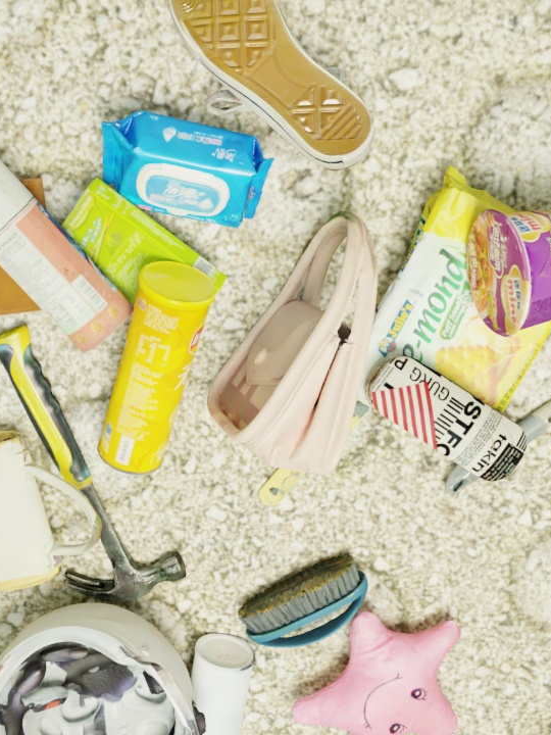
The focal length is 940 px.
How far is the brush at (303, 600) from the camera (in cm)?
100.6
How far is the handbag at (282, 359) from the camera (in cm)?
86.2
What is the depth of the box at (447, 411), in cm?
86.8
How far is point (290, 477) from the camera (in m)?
0.971
